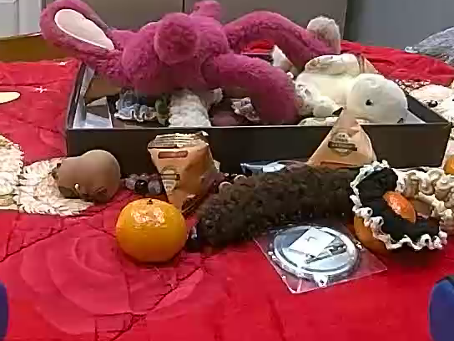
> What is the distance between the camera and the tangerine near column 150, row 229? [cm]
Roughly 28 cm.
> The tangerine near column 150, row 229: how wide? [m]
It's about 0.04 m across.
